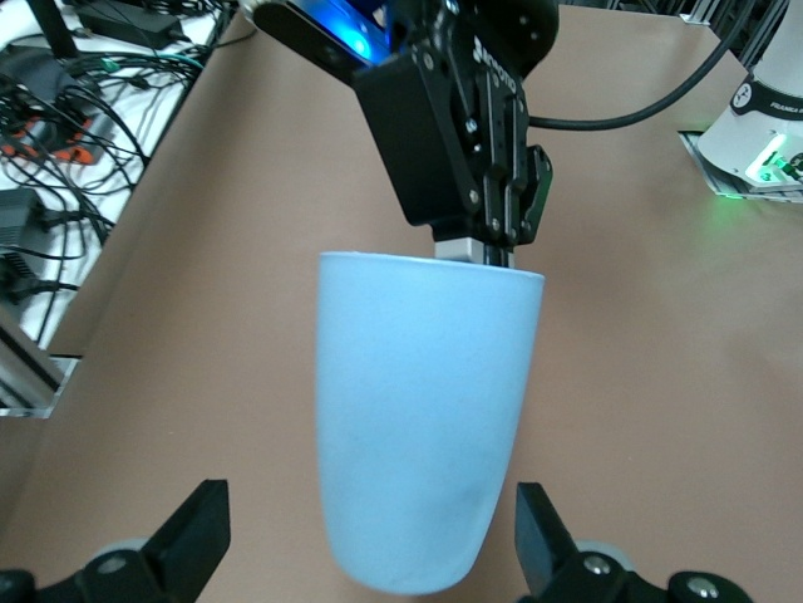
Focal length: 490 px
[request] Horizontal alignment with the small light-blue tapered plastic cup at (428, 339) requires moving which way, left or right? Answer in a sentence.
[reply] In the photo, the small light-blue tapered plastic cup is found to the right of the gripper.
[request] How far should I advance the hand so its fingertips are level with the small light-blue tapered plastic cup? Answer in a sentence.
[reply] The axial distance from the jaws to the small light-blue tapered plastic cup is 3.3cm.
[request] Would the jaws have to travel up or down in the wrist-cam image to be aimed directly at the small light-blue tapered plastic cup? Answer in a sentence.
[reply] For the jaws to point directly at the small light-blue tapered plastic cup, the camera frame direction is up.
